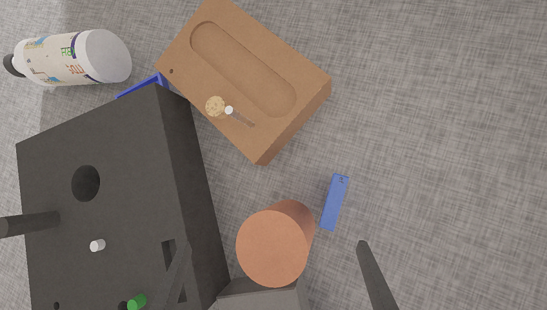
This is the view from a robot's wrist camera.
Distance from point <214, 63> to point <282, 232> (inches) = 6.7
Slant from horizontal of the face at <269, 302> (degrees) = 0
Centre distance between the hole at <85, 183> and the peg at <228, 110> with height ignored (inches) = 6.9
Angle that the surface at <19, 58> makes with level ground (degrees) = 17
